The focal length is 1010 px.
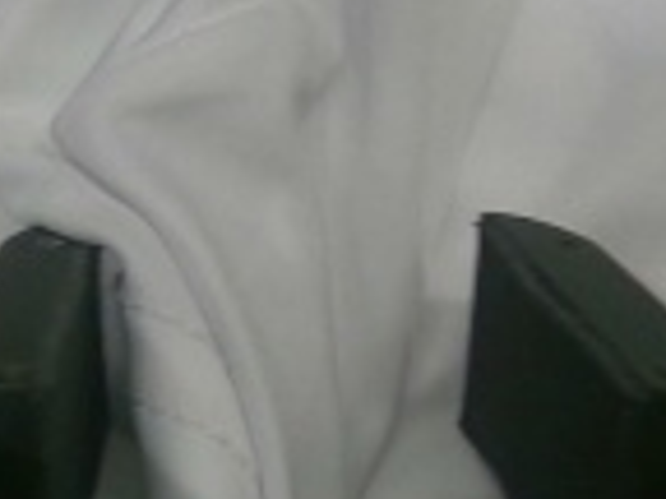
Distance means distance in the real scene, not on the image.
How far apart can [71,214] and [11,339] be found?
20 millimetres

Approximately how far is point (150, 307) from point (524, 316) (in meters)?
0.03

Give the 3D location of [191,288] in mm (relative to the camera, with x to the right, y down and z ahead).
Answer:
(-12, 3, 87)

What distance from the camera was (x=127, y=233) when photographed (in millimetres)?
88

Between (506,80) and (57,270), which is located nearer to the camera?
(57,270)

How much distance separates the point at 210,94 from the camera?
3.74 inches

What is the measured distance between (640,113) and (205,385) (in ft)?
0.20

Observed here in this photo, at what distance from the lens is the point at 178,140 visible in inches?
3.62

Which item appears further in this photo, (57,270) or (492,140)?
(492,140)

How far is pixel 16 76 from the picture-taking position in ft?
0.34

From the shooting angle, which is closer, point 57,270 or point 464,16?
point 57,270

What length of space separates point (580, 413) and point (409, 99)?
0.140 feet

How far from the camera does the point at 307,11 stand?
0.10 m

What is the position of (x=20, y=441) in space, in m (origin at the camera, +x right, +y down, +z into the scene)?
(-0.021, 0.013, 0.067)

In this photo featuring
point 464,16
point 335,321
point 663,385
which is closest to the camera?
point 663,385

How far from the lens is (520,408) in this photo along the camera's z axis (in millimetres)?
86

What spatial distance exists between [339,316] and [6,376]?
0.118 ft

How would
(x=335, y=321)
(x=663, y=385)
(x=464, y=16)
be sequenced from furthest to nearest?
(x=464, y=16)
(x=335, y=321)
(x=663, y=385)

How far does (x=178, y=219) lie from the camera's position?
88mm

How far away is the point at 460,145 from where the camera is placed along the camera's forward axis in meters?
0.11

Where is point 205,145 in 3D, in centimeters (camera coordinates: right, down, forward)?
(-1.2, -1.0, 9.3)

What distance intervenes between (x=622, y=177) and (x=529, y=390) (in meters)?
0.04

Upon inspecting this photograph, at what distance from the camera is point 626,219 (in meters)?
0.11
